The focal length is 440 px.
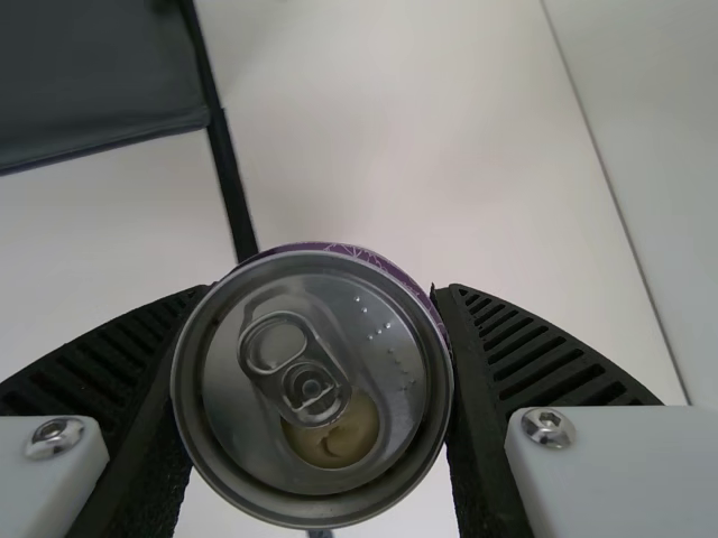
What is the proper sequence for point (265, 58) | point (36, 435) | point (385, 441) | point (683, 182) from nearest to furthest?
point (36, 435) → point (385, 441) → point (683, 182) → point (265, 58)

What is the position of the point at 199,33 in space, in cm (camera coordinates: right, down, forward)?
(-13.7, -20.0, 37.1)

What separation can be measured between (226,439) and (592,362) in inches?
2.78

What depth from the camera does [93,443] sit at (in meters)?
0.065

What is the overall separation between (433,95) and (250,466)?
14.11 inches

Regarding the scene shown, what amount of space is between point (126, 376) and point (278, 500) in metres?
0.038

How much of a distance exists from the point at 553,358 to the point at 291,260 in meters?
0.053

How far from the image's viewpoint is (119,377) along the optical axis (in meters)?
0.083

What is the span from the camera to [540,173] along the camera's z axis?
37.3 cm

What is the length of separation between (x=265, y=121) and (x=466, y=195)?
0.178m

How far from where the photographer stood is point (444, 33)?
38.9 centimetres

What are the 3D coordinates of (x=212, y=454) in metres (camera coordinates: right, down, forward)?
(-0.028, 0.036, 0.084)

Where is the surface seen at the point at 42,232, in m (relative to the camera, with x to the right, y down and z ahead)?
(-0.249, -0.028, 0.341)

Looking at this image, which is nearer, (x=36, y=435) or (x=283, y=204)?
(x=36, y=435)

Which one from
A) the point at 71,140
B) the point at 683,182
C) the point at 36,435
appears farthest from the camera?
the point at 71,140

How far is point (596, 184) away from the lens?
1.229 ft

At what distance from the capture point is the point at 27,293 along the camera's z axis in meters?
0.333

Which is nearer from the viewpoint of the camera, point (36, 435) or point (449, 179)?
point (36, 435)

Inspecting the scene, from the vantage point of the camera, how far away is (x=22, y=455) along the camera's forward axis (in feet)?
0.203

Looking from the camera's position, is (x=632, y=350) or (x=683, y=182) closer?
(x=683, y=182)

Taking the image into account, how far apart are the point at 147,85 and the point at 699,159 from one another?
389 mm

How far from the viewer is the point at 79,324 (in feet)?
1.089

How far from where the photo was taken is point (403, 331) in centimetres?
8.6
